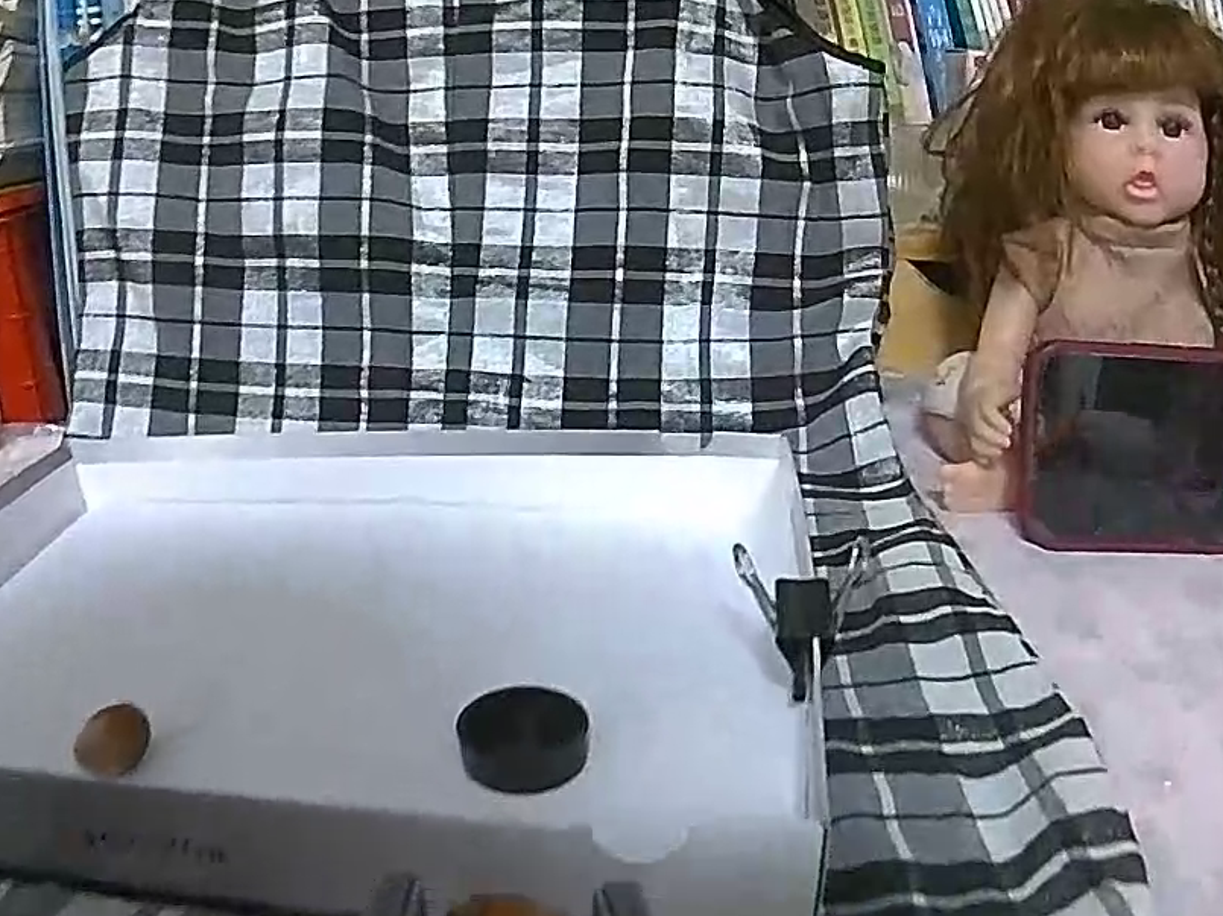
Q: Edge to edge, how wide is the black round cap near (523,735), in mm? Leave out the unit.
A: 34
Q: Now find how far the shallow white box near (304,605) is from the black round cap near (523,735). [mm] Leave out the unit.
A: 124
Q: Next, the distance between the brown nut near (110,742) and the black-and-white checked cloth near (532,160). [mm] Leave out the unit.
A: 344
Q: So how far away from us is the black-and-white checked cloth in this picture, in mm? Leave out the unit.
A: 500
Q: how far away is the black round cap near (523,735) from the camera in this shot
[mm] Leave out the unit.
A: 293
